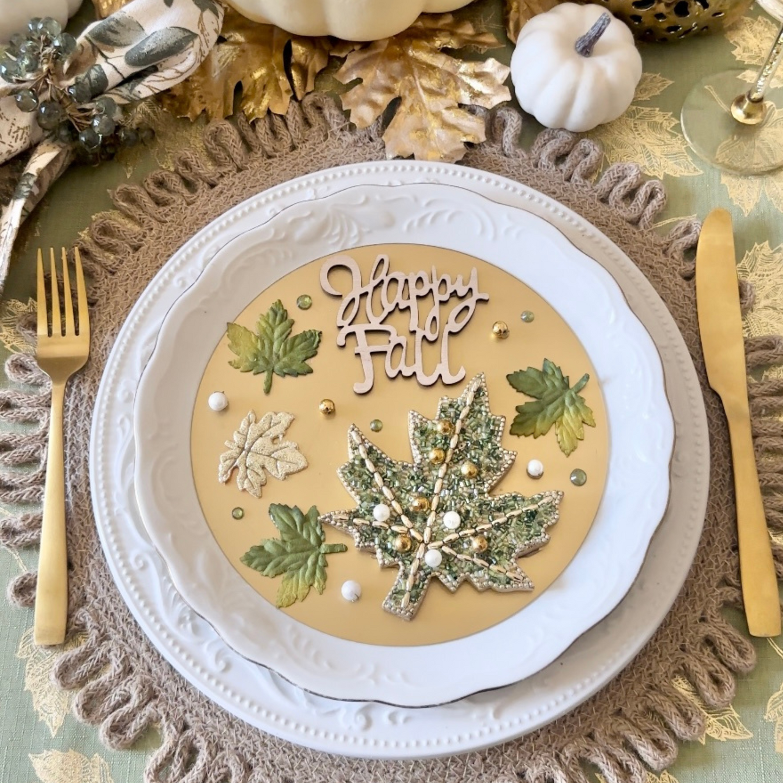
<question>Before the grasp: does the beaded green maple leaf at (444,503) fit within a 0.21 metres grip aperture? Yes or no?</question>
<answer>yes</answer>
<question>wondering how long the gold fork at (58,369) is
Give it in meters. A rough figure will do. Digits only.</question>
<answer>0.20</answer>
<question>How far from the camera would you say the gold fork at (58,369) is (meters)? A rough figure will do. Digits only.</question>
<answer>0.62</answer>
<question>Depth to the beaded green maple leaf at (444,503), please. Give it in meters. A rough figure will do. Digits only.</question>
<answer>0.59</answer>
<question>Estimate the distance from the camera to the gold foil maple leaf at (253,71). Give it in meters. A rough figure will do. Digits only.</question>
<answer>0.68</answer>
